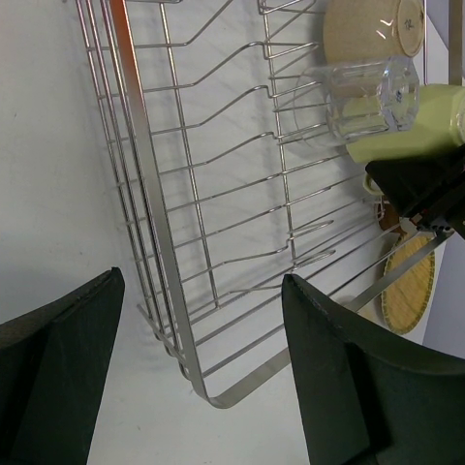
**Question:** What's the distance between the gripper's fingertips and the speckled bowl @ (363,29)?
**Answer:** 33.8 centimeters.

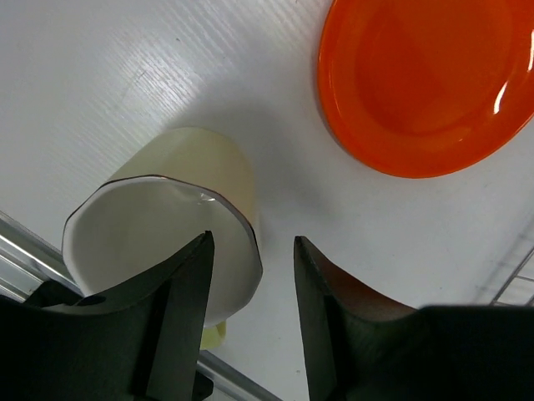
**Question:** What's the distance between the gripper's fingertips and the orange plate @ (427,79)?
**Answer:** 15.9 centimeters.

